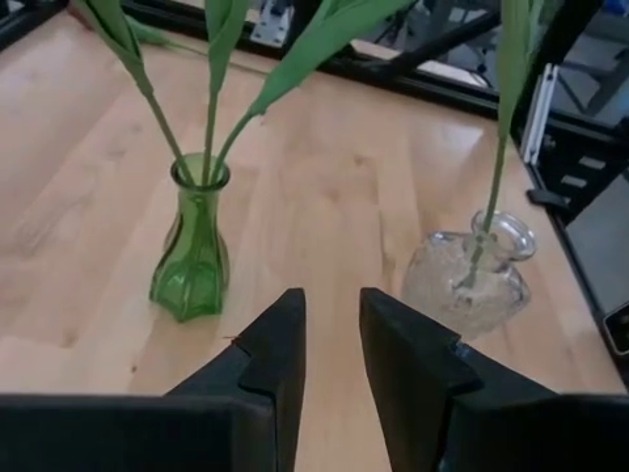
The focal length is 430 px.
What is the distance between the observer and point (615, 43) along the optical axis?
9.642 ft

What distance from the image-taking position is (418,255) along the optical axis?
1.122 ft

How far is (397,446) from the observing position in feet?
0.265

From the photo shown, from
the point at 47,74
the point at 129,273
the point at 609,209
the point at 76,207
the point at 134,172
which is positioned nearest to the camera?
the point at 129,273

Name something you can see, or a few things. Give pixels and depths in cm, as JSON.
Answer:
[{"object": "green vase", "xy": [188, 249], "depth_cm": 29.6}]

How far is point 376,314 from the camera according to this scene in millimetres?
89

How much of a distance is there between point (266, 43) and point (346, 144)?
0.240 m

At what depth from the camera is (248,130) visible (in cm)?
52.6

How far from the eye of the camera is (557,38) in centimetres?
63.9

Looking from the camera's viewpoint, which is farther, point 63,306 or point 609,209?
point 609,209

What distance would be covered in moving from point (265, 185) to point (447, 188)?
9.45 inches

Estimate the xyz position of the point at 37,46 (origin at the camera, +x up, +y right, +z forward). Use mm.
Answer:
(248, -362, 535)

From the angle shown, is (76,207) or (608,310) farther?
(608,310)

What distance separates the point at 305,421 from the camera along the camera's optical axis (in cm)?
30.1

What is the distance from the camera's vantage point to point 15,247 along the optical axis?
1.093 ft

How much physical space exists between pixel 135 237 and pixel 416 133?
16.95 inches

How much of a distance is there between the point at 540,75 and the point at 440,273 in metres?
0.519

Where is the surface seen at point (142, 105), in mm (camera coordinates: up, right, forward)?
(158, -209, 505)
